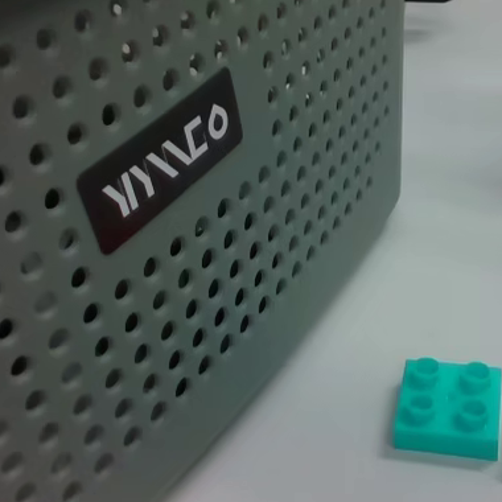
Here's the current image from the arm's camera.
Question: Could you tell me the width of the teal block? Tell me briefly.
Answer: Maybe 31 millimeters.

